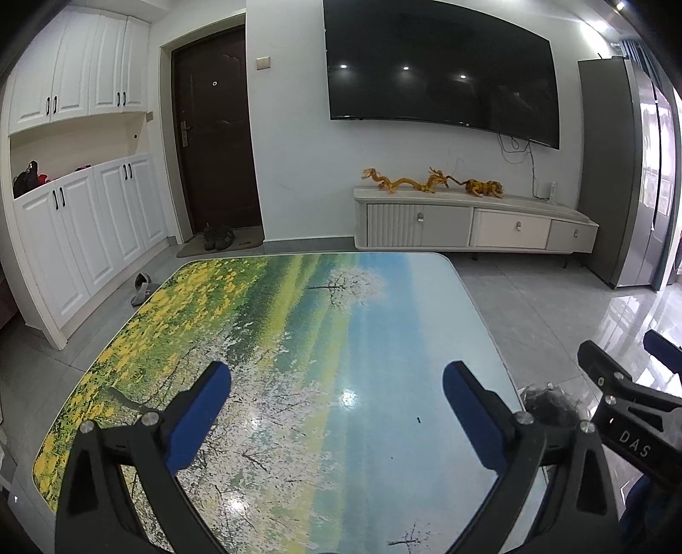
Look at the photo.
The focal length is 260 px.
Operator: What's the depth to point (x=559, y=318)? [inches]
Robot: Estimated at 37.0 in.
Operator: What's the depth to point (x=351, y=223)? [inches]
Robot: Estimated at 62.3 in.
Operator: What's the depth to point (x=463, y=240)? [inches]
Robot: Estimated at 51.4 in.
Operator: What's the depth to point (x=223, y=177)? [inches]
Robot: Estimated at 79.1 in.
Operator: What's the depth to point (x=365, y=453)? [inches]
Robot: Estimated at 7.4 in.
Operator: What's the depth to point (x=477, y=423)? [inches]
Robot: Estimated at 2.8 in.
